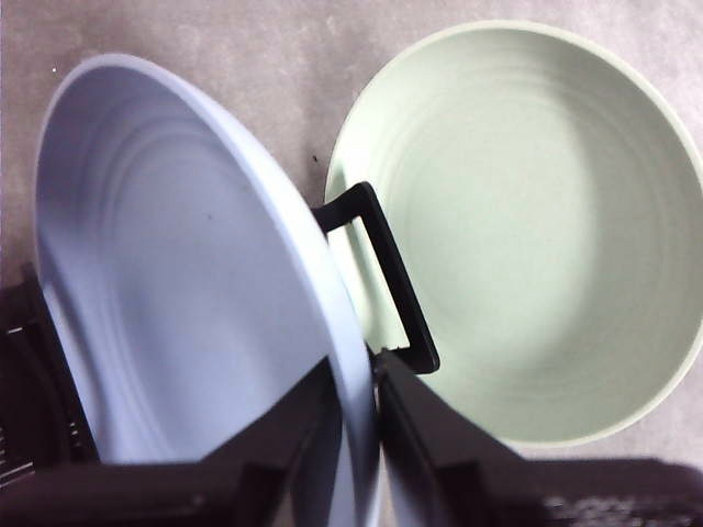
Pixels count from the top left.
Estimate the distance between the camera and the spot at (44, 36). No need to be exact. 11 in
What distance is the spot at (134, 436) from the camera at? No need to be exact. 9 in
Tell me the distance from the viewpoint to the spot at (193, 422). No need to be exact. 8 in
